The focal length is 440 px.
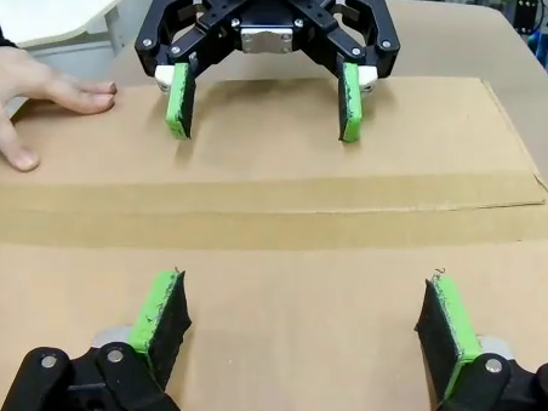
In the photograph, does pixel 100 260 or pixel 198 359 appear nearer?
pixel 198 359

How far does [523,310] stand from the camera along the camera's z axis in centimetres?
14.1

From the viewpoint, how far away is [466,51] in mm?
512

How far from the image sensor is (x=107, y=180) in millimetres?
229

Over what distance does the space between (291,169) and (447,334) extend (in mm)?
129

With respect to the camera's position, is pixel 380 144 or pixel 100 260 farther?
pixel 380 144

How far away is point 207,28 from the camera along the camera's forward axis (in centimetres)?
22.9

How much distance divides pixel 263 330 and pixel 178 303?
0.04 metres

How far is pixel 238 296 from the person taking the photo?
16.9cm

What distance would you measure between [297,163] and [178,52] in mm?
89

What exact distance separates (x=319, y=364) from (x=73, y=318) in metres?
0.10

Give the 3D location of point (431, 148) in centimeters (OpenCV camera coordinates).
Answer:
(8.3, -2.9, 22.0)

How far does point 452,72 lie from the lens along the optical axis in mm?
477

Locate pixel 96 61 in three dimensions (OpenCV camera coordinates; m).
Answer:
(-0.704, -0.560, 1.572)

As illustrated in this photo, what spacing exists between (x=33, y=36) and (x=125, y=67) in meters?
0.37

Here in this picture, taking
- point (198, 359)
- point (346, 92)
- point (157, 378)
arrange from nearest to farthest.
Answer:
point (157, 378)
point (198, 359)
point (346, 92)

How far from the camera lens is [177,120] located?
0.725ft

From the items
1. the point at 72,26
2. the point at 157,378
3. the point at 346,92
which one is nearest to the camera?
the point at 157,378

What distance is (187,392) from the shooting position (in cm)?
13.4

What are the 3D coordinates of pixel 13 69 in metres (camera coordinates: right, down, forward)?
(-0.183, -0.092, 0.261)

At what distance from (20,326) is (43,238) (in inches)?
2.07

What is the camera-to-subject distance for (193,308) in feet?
0.55

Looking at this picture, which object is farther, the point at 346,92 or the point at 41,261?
the point at 346,92
